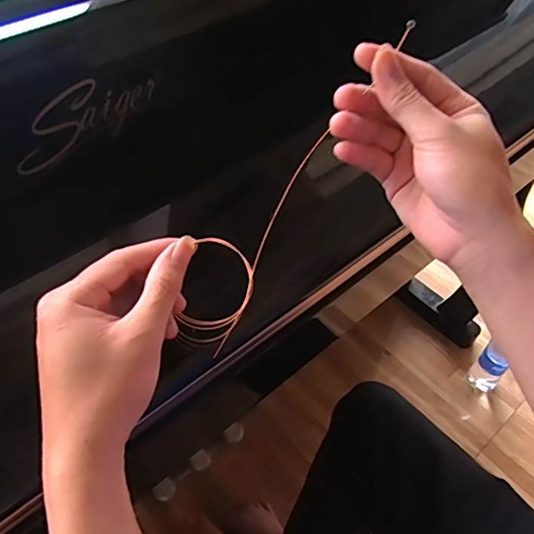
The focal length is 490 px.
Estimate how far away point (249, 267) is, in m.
0.291
